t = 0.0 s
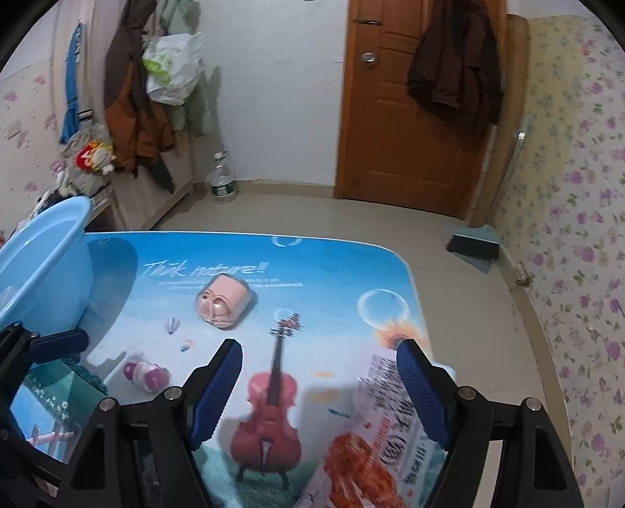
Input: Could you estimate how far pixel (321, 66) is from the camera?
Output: 109.5 cm.
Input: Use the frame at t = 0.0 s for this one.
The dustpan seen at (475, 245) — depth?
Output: 111.9 cm.
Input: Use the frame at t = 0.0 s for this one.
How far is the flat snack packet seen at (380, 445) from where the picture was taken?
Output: 12.0 cm.
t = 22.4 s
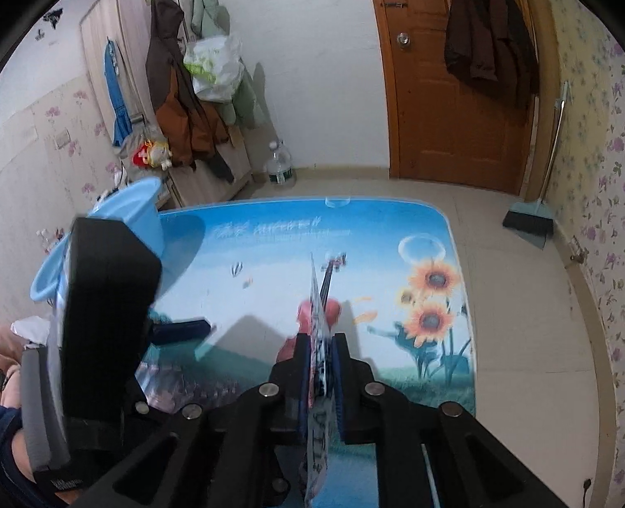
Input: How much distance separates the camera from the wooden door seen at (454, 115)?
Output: 109.4 cm.
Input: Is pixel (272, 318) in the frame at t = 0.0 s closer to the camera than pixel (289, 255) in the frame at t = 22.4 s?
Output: Yes.
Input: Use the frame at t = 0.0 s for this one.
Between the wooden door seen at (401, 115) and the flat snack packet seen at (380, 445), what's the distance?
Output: 146.7 cm.
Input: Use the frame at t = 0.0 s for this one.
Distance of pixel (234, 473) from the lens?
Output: 10.7 cm.
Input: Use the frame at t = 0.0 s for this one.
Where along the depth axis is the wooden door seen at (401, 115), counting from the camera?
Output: 119.1 cm.
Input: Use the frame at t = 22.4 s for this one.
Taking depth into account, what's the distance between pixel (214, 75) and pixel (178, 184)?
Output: 57.8 cm.
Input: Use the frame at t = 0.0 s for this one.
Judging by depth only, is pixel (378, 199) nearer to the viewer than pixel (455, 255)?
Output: No.
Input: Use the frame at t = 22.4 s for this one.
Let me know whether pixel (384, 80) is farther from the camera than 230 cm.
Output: No.
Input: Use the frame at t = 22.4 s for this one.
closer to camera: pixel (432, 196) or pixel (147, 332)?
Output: Pixel (147, 332).
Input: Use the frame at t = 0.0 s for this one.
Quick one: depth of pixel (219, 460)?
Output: 11.3 cm.
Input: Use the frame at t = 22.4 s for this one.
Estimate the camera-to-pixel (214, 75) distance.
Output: 86.4 cm.
